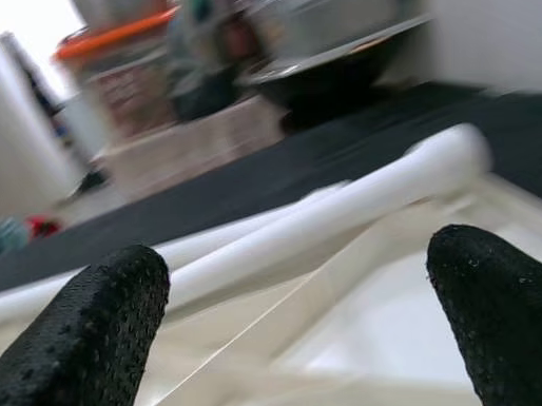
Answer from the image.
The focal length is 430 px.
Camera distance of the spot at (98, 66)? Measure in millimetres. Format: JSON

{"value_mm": 874}

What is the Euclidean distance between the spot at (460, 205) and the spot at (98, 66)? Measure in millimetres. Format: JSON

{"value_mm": 797}

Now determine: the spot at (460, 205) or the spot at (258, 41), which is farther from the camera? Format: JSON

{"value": "spot at (258, 41)"}

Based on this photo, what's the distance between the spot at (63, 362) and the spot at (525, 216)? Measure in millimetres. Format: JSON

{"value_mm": 296}

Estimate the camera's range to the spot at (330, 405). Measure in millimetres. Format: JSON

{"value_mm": 204}

